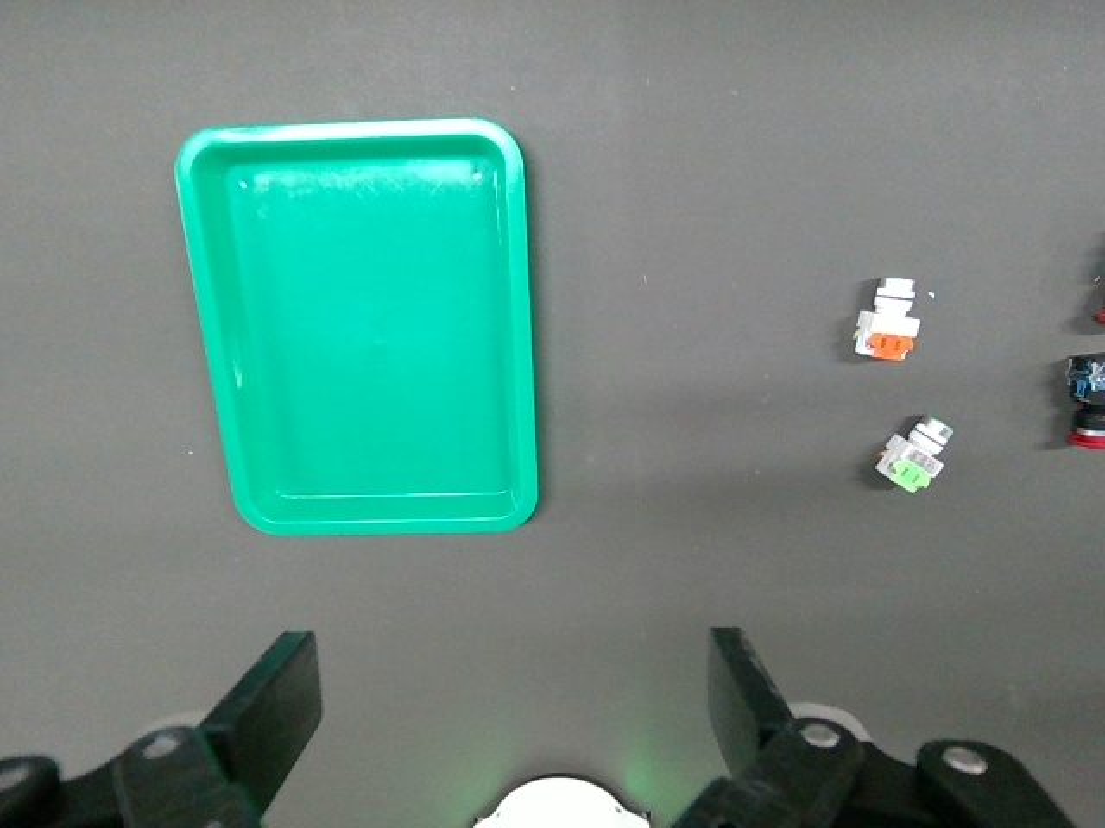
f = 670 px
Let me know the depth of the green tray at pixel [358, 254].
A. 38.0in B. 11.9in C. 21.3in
C. 21.3in
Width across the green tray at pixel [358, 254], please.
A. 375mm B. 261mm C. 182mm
B. 261mm
